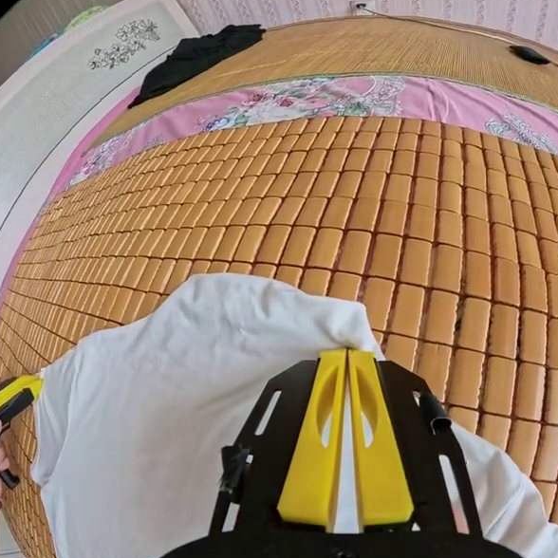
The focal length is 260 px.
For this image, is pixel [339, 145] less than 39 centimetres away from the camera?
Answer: yep
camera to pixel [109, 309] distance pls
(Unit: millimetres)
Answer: roughly 310 millimetres
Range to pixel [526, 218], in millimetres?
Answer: roughly 184 millimetres
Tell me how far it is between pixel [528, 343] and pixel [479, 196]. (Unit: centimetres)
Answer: roughly 15.2 centimetres
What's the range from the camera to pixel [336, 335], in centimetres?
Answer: roughly 18.4 centimetres
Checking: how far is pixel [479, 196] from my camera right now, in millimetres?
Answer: roughly 211 millimetres
